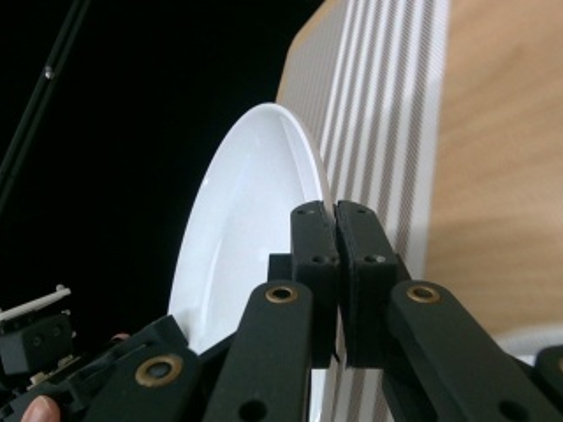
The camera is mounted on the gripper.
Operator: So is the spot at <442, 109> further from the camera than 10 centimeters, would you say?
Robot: yes
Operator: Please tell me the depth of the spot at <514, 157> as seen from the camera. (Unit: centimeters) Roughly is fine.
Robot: ~17 centimeters
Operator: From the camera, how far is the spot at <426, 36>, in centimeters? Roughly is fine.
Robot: ~27 centimeters
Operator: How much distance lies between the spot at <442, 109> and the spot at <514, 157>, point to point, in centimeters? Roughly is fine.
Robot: ~7 centimeters
